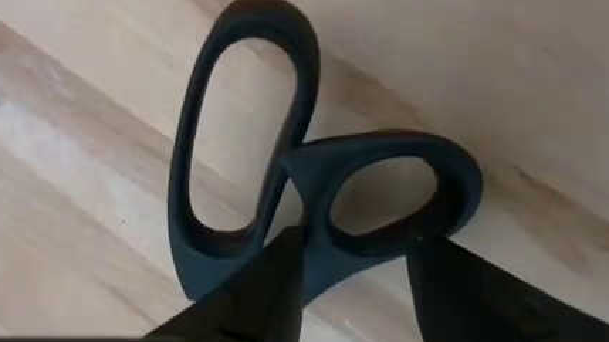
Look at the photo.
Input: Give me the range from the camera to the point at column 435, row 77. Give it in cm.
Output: I'd estimate 8.4 cm.
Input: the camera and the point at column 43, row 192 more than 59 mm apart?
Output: yes
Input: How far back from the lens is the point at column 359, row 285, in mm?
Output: Depth: 106 mm.
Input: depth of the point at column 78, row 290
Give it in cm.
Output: Somewhere near 14.0 cm.
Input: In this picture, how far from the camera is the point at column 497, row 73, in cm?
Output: Somewhere near 8.0 cm.
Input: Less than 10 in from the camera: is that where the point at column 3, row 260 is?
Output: yes
